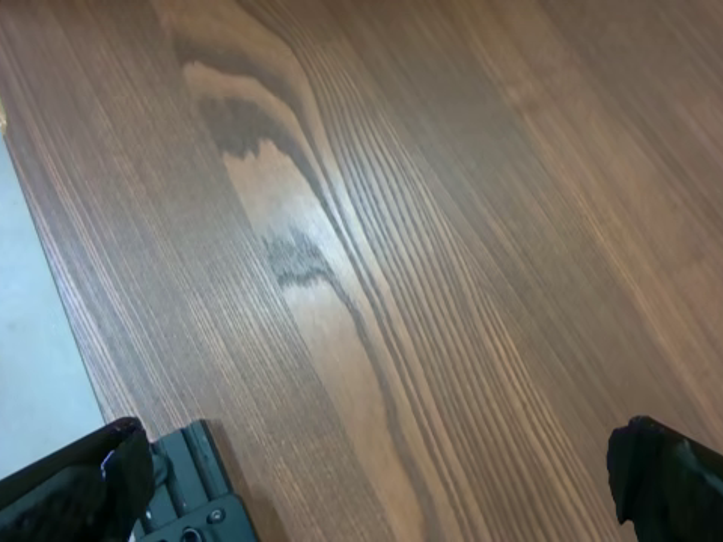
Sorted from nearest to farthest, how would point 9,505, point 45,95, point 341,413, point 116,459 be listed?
point 9,505
point 116,459
point 341,413
point 45,95

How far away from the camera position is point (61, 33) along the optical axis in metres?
0.44

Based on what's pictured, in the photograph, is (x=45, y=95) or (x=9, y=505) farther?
(x=45, y=95)

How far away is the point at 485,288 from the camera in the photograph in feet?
1.32

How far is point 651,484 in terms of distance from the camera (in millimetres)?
83

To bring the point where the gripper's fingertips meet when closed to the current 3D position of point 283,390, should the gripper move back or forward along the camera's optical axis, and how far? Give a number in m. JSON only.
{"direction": "forward", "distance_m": 0.264}

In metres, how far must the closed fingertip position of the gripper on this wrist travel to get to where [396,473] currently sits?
0.28

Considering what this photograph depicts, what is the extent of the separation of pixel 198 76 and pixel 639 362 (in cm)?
45.5

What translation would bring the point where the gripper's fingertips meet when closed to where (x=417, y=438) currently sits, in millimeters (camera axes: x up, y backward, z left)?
(-90, -263, -37)

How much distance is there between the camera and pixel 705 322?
41.9cm

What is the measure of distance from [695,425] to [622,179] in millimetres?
230

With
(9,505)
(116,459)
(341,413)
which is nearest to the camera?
(9,505)

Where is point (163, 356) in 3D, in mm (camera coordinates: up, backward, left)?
(-61, -358, 141)

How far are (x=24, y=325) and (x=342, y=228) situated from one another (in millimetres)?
239

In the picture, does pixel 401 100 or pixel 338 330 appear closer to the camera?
pixel 338 330

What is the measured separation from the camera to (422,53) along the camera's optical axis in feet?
1.57

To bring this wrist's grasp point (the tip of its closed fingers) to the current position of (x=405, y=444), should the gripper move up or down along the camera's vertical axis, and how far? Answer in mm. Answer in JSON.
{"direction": "down", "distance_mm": 93}

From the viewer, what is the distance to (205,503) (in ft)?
1.01

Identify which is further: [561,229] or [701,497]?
[561,229]

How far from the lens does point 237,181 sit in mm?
410

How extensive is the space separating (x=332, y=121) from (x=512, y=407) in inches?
11.31

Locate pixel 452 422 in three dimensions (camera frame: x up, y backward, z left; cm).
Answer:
(-11.4, -36.4, -6.9)

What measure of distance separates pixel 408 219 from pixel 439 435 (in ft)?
0.58

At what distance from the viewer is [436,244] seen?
0.41 meters

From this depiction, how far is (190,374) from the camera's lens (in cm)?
35.6

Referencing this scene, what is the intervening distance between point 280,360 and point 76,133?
0.25m

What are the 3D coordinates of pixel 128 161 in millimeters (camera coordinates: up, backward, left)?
(88, -405, 187)
